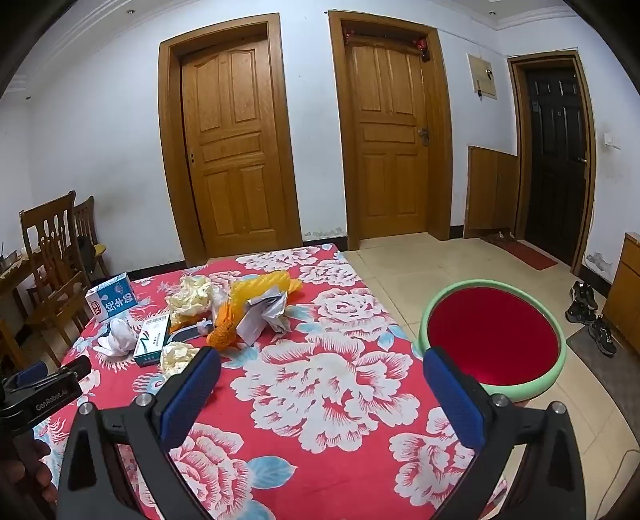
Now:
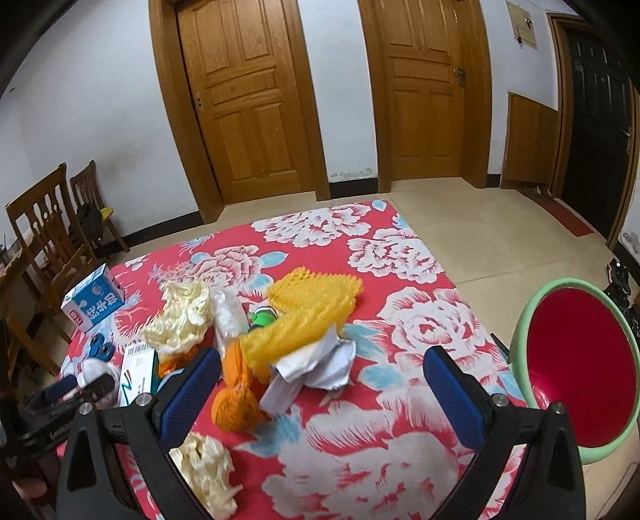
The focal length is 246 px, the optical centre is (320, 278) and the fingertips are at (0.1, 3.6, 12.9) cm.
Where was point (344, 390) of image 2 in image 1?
[286, 334]
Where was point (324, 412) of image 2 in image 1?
[273, 344]
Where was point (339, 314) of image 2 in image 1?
[282, 282]
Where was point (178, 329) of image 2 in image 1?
[190, 299]
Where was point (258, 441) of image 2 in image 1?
[232, 361]
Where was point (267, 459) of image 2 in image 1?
[236, 369]
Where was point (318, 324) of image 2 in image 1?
[269, 284]
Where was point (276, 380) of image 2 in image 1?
[247, 314]
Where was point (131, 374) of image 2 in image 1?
[149, 332]
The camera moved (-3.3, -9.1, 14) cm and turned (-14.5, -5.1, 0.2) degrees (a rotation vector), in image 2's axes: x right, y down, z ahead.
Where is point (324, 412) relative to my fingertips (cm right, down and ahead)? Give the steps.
Same point in image 1: (273, 344)
Lens distortion: too large to triangulate
Depth by eye ≈ 15.9 cm
Right of the camera ≈ 0.2 cm
Down from the camera ≈ 9.7 cm
Offset = (right, down, depth) - fingertips = (0.2, 9.7, 15.9) - (0.1, 3.6, 12.9) = (0.1, 6.1, 3.0) cm
Between the fingers? no
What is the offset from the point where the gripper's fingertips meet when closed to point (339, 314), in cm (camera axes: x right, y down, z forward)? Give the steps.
Same point in image 1: (282, 282)
Lens distortion: small
Without the rotation = (282, 282) rotated by (14.5, 5.1, -0.2) degrees = (303, 219)
Parallax in y = 219 - 314 = -95 px
Pixels from centre = 219 - 278 = -59 px
Depth = (focal length × move down - pixels from centre × move ahead) / parallax = (246 × (-9.1) - (-59) × 14) / (-95) = (-2238.6 - (-826)) / (-95) = -1412.6 / (-95) = 14.9 cm
Right of the camera = (x - centre x) × depth / focal length = (339 - 320) × 14.9 / 246 = 1.2 cm
Down from the camera = (y - centre y) × depth / focal length = (314 - 278) × 14.9 / 246 = 2.2 cm
Offset = (right, down, depth) - fingertips = (1.2, 2.2, 14.9) - (0.1, 3.6, 12.9) = (1.1, -1.4, 2.0) cm
Between the fingers? no
